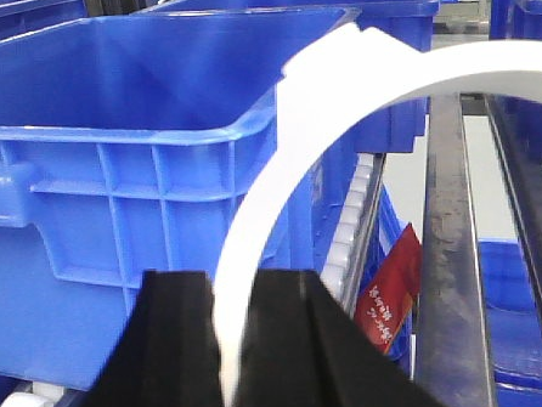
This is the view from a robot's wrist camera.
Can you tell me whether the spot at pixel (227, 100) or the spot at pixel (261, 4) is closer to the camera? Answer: spot at pixel (227, 100)
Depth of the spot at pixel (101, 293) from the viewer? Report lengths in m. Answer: 0.310
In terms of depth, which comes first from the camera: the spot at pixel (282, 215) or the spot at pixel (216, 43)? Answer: spot at pixel (282, 215)
